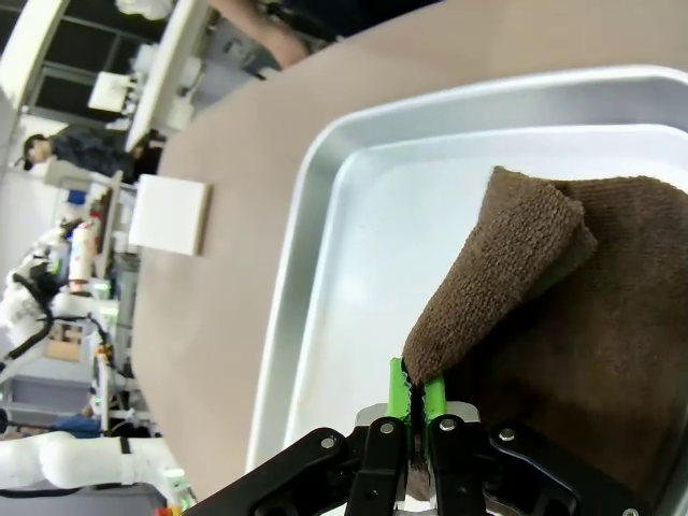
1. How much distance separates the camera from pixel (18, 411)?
3578 mm
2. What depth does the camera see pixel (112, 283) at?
2256 mm
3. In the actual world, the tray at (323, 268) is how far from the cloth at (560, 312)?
200 mm
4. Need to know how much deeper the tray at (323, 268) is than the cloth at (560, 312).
177 mm
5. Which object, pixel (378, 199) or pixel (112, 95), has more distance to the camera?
pixel (112, 95)
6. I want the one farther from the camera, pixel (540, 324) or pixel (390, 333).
pixel (390, 333)
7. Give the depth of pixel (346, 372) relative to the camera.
263 mm
